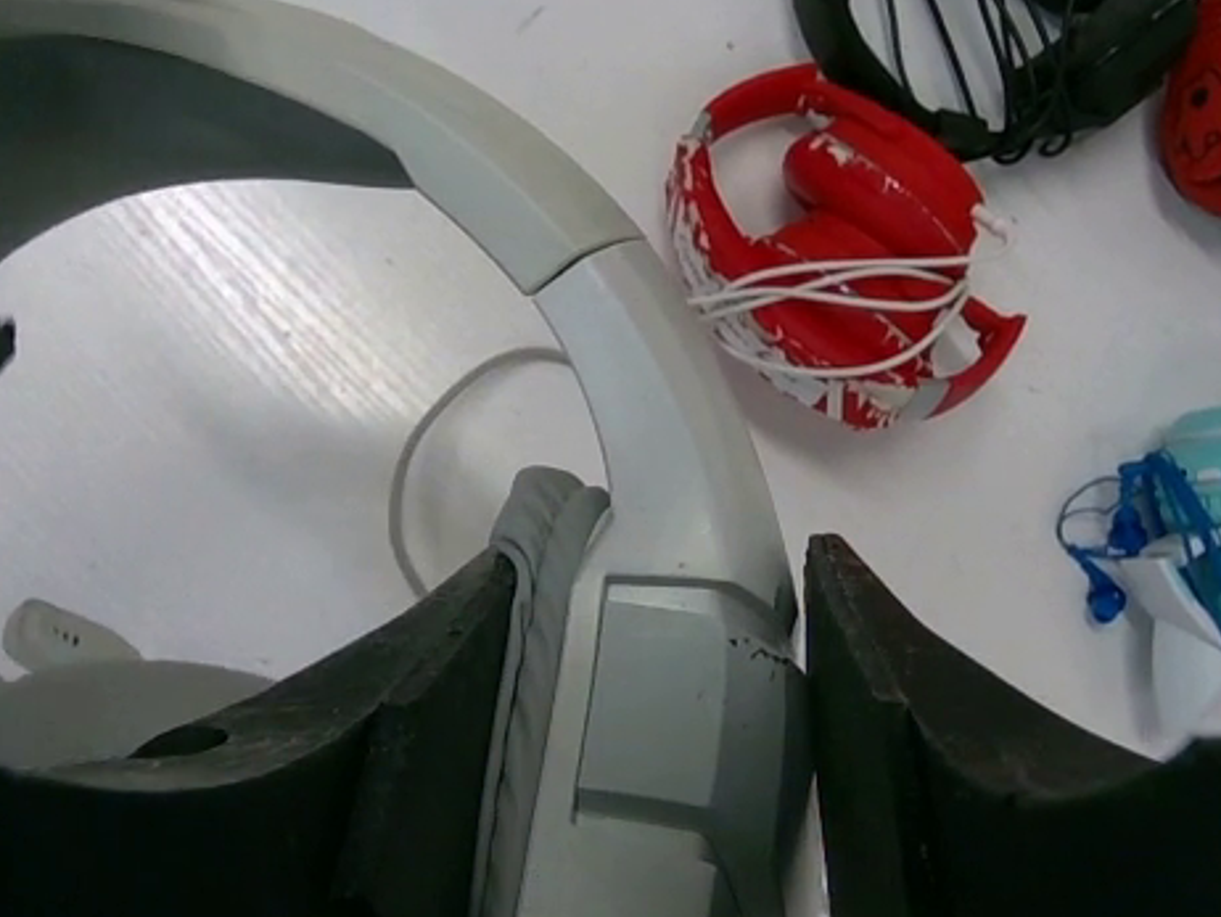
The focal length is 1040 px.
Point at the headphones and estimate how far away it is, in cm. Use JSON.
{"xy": [891, 204], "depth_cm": 39.0}
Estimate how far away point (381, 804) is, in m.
0.070
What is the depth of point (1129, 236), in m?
0.515
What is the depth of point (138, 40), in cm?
11.9
